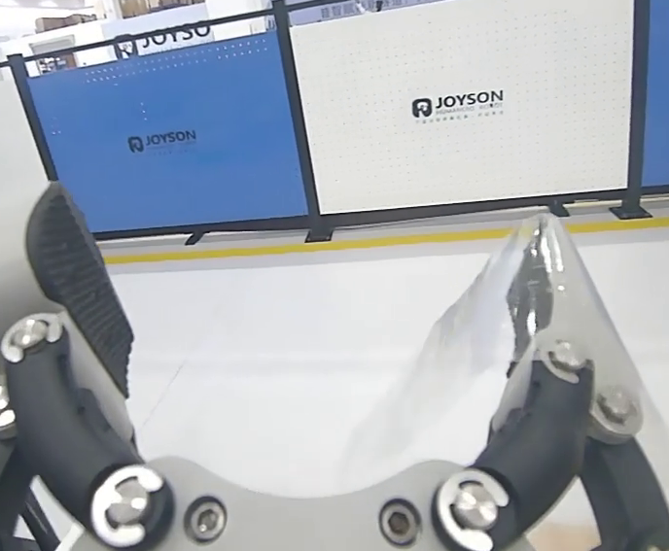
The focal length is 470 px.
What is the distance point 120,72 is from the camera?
6.846 feet

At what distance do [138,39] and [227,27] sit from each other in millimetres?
449

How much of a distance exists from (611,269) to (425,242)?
75.0 centimetres

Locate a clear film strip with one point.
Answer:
[522, 294]

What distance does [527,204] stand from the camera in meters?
2.255

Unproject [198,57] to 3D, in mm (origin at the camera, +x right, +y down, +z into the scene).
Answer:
(-634, -1020, 2017)

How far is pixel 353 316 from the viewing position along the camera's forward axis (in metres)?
1.798

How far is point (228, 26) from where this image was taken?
1992 millimetres

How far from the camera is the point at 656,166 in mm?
2073

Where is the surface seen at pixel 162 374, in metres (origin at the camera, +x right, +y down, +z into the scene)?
(-0.593, 0.344, 1.640)

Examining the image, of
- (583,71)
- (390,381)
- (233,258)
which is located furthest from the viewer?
(233,258)

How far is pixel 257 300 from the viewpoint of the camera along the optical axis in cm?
197.7

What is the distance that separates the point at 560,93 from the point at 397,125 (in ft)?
2.321

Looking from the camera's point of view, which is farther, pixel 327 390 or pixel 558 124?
pixel 558 124

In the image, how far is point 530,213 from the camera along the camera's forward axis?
2.284 metres

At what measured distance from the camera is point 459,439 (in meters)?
1.278

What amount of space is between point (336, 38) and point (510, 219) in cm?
120.7

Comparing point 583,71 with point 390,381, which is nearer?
point 390,381
